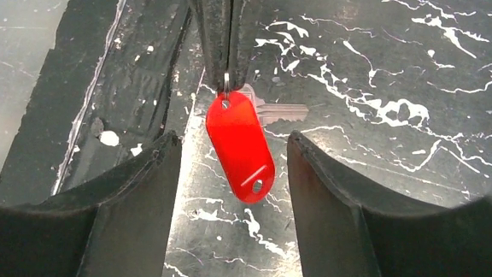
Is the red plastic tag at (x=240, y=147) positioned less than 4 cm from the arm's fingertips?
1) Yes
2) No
1
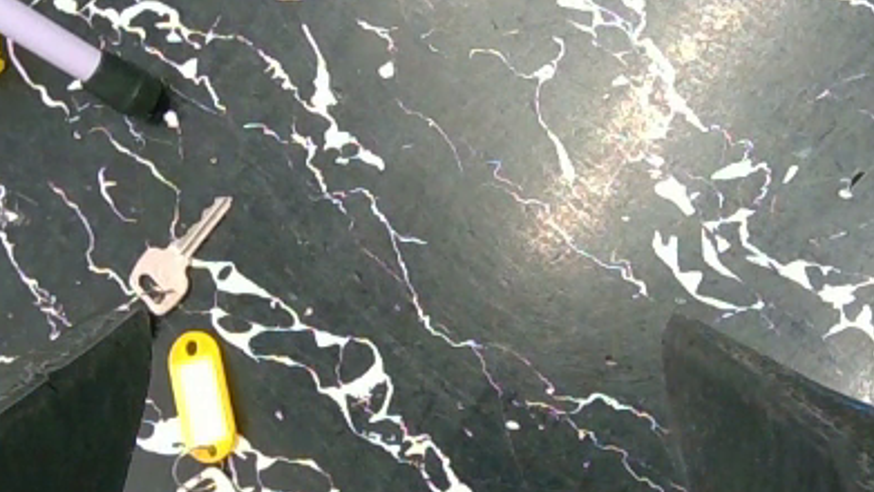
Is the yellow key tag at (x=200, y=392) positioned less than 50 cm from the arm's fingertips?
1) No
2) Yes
2
